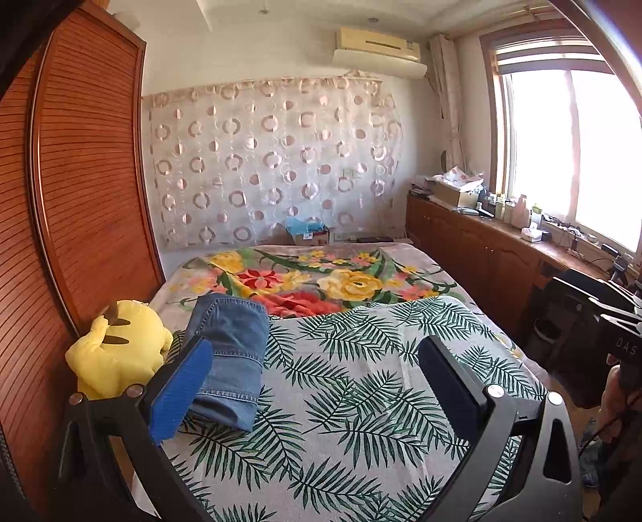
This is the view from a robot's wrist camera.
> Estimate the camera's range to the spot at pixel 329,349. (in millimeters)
Approx. 431 millimeters.
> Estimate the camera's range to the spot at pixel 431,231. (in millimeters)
Approx. 1896 millimeters.
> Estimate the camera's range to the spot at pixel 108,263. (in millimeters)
Approx. 699 millimeters.
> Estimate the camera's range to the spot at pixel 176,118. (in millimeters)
Approx. 1553 millimeters.
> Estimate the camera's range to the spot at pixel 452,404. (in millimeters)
Approx. 77 millimeters.
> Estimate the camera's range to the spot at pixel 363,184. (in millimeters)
Approx. 2049 millimeters.
